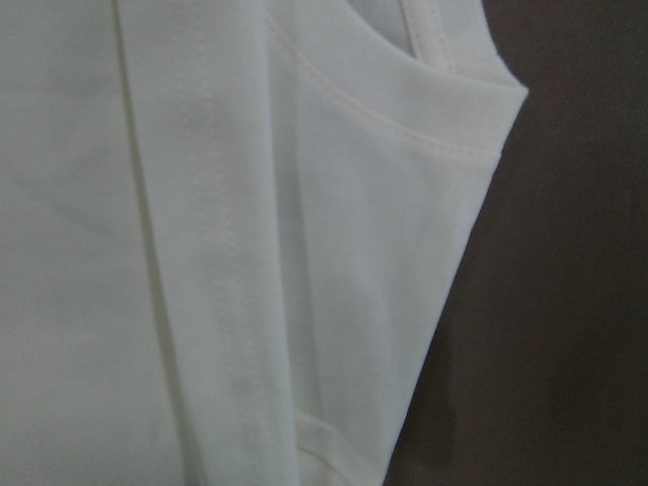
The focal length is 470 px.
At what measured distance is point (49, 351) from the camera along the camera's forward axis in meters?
0.124

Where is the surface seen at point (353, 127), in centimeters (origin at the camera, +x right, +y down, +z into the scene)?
(0.8, -3.4, 13.8)

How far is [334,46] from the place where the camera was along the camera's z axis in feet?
0.442

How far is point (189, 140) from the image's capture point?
128mm

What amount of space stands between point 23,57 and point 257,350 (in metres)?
0.098

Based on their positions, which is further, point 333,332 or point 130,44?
point 333,332

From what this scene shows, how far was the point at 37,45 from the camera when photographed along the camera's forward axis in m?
0.117

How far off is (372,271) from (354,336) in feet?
0.068

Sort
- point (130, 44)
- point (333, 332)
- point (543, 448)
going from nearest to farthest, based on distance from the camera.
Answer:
point (130, 44)
point (333, 332)
point (543, 448)

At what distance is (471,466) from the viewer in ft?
0.535

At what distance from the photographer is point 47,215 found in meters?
0.121

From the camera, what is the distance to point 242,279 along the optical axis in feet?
0.439

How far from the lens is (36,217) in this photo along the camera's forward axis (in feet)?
0.396

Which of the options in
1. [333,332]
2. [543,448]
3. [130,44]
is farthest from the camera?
[543,448]

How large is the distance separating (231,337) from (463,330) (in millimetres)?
77

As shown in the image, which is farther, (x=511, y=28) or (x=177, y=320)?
(x=511, y=28)

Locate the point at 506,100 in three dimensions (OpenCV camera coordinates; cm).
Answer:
(5.7, -4.4, 14.7)

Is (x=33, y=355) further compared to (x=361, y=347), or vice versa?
(x=361, y=347)

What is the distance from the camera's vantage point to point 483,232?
155 millimetres

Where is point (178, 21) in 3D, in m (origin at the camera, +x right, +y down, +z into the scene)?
(-0.039, -0.058, 0.124)

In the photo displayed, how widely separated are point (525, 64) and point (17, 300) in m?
0.166

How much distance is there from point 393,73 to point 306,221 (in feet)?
0.168
